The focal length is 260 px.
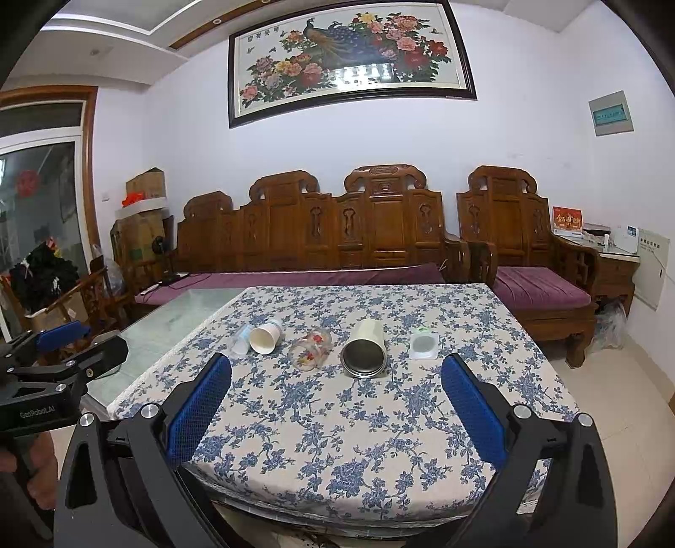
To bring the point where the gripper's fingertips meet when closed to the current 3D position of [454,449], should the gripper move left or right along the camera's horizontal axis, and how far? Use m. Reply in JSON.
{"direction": "right", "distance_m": 0.177}

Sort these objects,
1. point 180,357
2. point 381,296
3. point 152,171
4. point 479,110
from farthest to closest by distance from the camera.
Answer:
point 152,171 → point 479,110 → point 381,296 → point 180,357

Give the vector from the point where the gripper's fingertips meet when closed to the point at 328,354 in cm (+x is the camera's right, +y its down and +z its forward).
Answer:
(-1.9, 12.8, 46.7)

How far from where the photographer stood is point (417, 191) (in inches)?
59.15

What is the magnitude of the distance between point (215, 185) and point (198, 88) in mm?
1004

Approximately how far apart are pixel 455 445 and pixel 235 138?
2160 millimetres

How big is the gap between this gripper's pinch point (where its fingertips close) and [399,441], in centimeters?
31.1

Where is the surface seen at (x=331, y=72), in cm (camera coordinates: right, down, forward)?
(-3.2, -147.5, 136.8)

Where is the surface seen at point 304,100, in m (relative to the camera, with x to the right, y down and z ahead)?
(-0.221, -1.283, 1.481)

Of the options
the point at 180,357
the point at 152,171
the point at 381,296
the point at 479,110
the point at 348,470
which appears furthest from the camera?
the point at 152,171

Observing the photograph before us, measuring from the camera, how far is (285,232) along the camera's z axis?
1.738 metres

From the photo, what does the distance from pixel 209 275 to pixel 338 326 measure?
4.820 feet

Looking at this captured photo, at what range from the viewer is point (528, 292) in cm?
94.3

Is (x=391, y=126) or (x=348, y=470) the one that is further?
(x=391, y=126)

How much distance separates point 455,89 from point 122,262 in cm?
282.2

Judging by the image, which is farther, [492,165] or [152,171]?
[152,171]

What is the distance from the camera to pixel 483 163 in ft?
4.483

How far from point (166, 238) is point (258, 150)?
118.8 cm

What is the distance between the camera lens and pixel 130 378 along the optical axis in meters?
0.495

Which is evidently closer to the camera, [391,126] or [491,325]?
[491,325]

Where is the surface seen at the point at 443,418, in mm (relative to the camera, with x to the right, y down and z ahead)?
(180, 225, 369)

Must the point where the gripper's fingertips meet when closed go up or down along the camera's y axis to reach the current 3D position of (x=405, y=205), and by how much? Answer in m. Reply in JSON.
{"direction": "up", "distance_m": 0.529}

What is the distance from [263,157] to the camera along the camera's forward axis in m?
1.683

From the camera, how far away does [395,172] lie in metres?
1.503

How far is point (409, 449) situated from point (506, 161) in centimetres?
177.8

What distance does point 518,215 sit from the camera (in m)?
1.345

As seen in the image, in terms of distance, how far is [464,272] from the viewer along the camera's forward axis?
96.6 centimetres
